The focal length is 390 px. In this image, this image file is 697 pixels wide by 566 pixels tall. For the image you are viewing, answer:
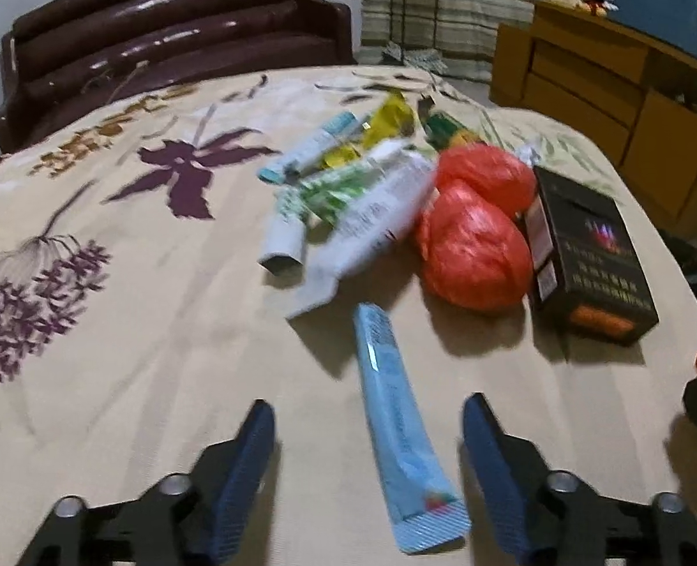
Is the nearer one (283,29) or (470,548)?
(470,548)

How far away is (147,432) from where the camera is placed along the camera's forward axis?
122 mm

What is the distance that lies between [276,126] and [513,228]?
0.23 meters

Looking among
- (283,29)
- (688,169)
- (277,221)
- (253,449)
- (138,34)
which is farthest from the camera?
(283,29)

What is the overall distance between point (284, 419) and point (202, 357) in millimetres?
45

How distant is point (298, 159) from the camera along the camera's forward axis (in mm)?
231

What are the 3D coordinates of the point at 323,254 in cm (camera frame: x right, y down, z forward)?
(-0.9, -1.1, 15.0)

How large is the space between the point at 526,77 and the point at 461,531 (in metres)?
2.09

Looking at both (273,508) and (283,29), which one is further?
(283,29)

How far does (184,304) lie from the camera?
16.7cm

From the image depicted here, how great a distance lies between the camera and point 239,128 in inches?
11.69

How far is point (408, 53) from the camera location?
2037 mm

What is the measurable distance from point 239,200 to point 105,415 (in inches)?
5.62

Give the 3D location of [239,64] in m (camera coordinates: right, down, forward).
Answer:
(-0.530, -1.058, 1.627)

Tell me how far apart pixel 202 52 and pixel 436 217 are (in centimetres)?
220.4

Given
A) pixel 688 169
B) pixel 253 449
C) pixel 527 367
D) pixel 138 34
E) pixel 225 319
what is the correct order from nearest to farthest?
1. pixel 253 449
2. pixel 527 367
3. pixel 225 319
4. pixel 688 169
5. pixel 138 34

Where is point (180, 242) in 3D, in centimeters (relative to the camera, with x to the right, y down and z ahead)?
(-9.1, -2.3, 19.9)

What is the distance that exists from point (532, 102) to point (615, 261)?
194.1 centimetres

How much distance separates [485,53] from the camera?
81.86 inches

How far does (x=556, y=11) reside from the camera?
123.1cm

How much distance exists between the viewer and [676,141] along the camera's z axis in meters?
0.94

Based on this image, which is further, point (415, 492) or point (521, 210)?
point (521, 210)

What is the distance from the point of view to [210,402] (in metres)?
0.13
